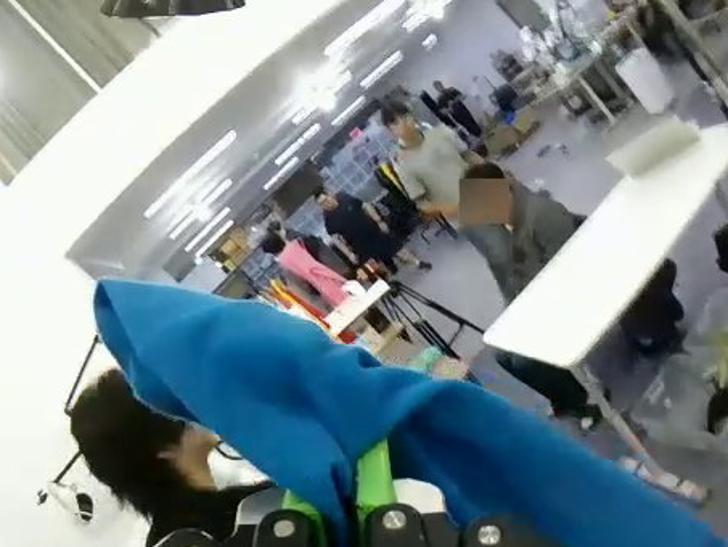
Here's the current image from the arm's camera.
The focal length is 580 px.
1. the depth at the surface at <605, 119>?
18.7 ft
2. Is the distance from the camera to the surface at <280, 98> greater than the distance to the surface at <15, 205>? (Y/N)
Y
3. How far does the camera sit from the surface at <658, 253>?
5.3 ft
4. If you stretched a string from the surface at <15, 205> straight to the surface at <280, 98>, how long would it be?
8.1 ft
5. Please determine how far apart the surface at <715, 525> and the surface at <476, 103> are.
17.7 ft
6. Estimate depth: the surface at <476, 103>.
20.5 ft
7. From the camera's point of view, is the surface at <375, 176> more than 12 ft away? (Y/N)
Y
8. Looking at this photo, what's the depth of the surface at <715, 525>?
5.2 ft
